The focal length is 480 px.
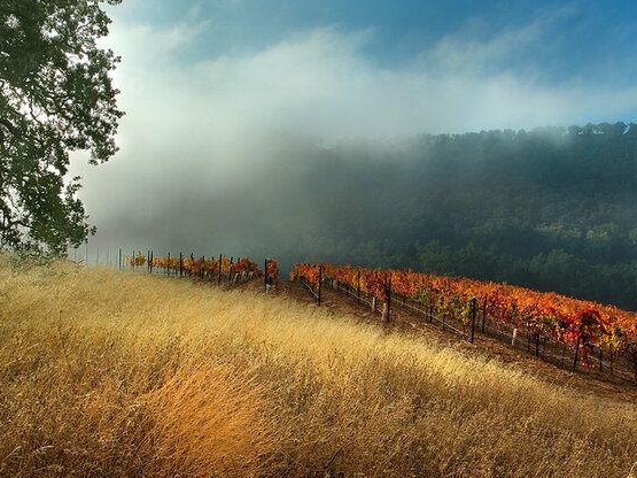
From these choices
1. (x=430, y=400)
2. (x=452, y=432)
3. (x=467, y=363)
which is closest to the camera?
(x=452, y=432)

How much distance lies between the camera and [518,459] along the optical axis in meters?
5.59

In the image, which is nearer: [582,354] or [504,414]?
[504,414]

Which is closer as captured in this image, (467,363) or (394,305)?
(467,363)

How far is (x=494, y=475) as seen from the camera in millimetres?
5114

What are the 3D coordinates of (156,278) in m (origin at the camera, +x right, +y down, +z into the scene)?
(-7.83, 1.90, 24.20)

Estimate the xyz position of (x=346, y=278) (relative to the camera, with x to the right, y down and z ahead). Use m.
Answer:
(2.19, 2.97, 36.38)

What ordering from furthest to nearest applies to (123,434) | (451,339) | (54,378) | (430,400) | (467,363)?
(451,339), (467,363), (430,400), (54,378), (123,434)

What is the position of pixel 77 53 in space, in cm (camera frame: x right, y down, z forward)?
(-747, -581, 1524)

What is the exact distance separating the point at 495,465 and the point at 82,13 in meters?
16.4

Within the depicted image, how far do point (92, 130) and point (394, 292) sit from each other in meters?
22.1

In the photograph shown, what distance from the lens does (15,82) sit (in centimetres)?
1396

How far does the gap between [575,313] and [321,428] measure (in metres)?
20.5

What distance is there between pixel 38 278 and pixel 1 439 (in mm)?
9764

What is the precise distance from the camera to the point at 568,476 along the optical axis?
514cm

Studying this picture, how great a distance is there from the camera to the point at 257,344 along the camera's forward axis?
27.5 ft

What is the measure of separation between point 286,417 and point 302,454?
2.21ft

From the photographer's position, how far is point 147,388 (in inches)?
197

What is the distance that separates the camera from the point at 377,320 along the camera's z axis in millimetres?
22424

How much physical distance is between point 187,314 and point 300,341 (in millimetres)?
2959

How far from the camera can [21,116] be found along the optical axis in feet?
49.6

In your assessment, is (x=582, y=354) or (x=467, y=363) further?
(x=582, y=354)

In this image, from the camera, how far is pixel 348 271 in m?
37.3
